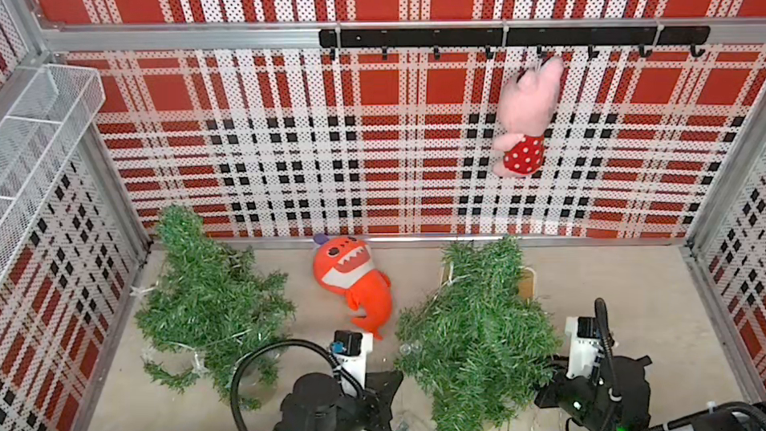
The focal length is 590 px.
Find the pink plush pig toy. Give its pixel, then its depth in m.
(524, 116), 0.953 m
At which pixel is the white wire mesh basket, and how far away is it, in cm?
(53, 109), 90.0 cm
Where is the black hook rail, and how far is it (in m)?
(642, 36), 0.900 m
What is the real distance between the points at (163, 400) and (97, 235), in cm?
36.6
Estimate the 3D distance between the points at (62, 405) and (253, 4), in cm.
72.4
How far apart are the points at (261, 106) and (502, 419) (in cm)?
67.6
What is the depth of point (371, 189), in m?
1.20
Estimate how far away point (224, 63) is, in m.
0.97
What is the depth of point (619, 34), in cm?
90.5
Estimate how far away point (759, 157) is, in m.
1.07
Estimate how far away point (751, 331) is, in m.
1.10
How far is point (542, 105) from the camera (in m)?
0.95
